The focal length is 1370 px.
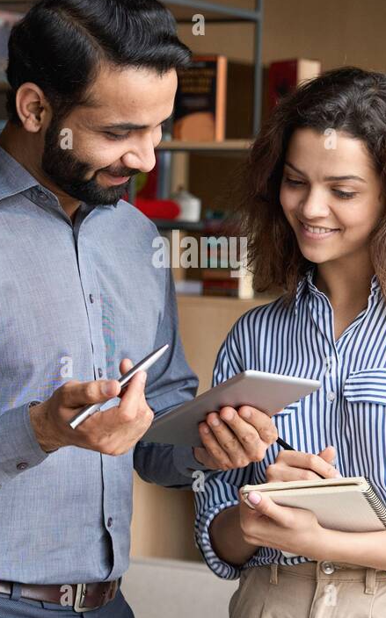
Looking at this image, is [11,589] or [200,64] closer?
[11,589]

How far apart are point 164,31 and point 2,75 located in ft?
10.3

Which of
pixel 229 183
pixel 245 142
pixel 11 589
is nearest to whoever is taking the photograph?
pixel 11 589

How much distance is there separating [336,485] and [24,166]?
0.54m

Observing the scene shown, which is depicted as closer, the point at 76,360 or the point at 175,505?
the point at 76,360

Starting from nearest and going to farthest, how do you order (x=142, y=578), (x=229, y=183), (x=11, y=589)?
1. (x=11, y=589)
2. (x=229, y=183)
3. (x=142, y=578)

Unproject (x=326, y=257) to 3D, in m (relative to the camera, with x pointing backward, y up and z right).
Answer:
(-1.57, 0.06, 0.15)

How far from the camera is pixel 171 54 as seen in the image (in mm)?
1584

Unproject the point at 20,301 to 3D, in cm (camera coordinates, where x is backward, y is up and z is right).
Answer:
(-157, 1, -20)

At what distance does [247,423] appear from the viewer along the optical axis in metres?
1.49

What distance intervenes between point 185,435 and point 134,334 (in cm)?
19

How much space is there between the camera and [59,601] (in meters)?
1.58

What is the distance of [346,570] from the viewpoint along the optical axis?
4.95ft

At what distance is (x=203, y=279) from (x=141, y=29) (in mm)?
2475

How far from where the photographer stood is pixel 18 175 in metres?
1.61

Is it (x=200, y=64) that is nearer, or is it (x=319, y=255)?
(x=319, y=255)

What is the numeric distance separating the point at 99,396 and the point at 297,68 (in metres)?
2.88

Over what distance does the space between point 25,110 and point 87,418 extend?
1.41 feet

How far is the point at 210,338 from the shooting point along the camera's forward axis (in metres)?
3.84

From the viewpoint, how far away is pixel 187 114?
4.17 m

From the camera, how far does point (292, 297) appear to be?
167 centimetres

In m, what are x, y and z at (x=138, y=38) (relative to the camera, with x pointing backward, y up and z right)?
(-1.57, 0.31, -0.06)

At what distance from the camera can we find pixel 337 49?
30.5ft
